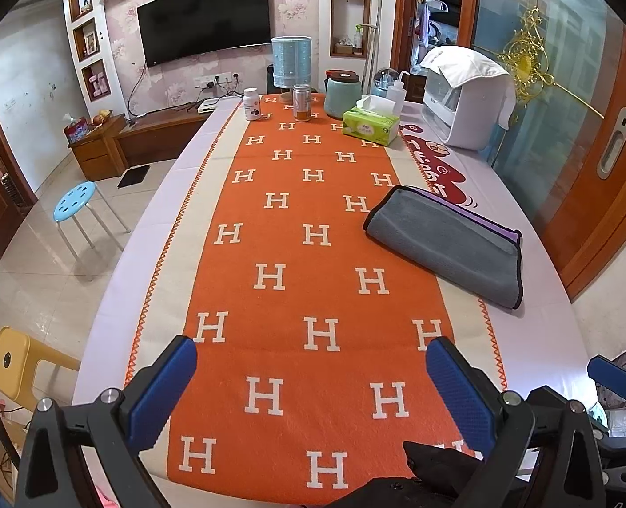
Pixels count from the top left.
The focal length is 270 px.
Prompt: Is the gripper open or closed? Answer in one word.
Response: Open

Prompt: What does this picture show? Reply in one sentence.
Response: A room with a long table covered by an orange runner with white H letters, holding a folded grey cloth item, a tissue box and some containers, with black and blue gripper fingers in the foreground.

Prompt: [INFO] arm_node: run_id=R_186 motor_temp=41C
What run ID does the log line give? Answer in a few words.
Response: R_186

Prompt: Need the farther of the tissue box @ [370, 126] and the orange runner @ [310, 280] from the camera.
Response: tissue box

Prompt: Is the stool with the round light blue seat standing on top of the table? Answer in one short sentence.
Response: No, it is standing on the floor.

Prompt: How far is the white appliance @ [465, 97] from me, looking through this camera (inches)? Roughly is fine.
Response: 22

